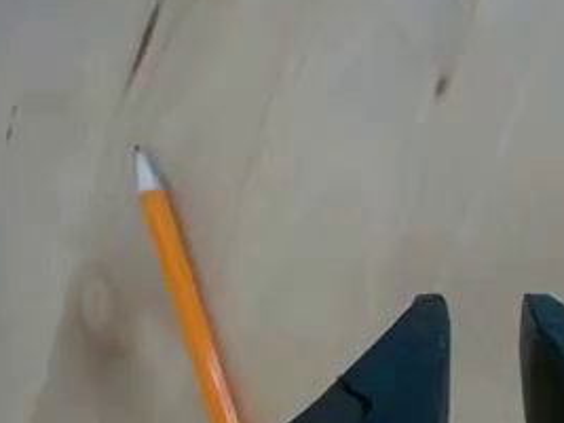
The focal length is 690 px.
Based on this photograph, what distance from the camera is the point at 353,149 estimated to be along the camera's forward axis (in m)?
0.18

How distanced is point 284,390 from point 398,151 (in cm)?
7.3

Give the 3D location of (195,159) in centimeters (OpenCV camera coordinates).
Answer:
(-2.4, -1.5, 20.3)

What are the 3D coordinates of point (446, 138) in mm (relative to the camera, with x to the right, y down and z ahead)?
(43, -19, 174)

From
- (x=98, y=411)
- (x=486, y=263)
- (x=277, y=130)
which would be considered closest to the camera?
(x=486, y=263)

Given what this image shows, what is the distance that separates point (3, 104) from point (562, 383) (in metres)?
0.20

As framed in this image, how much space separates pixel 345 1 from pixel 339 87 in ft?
0.08

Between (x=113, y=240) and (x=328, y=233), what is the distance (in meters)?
0.07

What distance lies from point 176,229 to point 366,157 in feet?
0.19

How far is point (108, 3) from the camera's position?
0.21m

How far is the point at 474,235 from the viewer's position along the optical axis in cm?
17.2

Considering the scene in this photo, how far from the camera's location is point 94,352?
0.22 meters

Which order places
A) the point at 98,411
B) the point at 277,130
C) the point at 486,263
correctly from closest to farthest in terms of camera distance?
1. the point at 486,263
2. the point at 277,130
3. the point at 98,411

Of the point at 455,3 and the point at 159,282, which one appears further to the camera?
the point at 159,282

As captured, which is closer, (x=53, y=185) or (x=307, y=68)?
(x=307, y=68)

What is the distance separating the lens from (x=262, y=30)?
0.638 feet

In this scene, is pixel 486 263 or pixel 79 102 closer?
pixel 486 263

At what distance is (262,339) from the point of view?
0.641ft

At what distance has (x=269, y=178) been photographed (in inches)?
7.64

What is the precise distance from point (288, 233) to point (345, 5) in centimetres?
6.4

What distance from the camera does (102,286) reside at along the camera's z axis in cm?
21.6

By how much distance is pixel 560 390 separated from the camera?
0.237 feet

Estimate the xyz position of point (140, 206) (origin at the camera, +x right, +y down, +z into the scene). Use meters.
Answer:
(-0.040, -0.002, 0.210)
